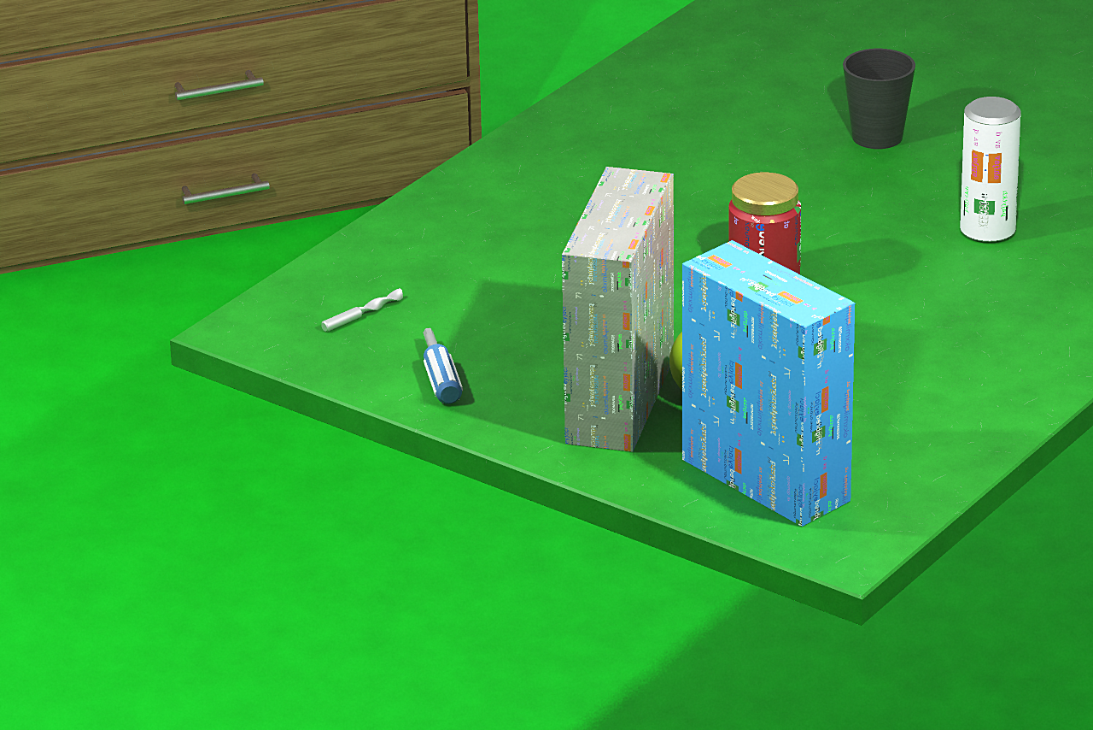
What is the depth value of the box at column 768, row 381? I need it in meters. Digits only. 3.69
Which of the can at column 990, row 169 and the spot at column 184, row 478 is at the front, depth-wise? can at column 990, row 169
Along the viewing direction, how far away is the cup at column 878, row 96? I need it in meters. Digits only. 4.28
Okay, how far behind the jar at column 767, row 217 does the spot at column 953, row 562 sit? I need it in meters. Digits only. 0.95
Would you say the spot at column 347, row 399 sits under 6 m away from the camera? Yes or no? yes
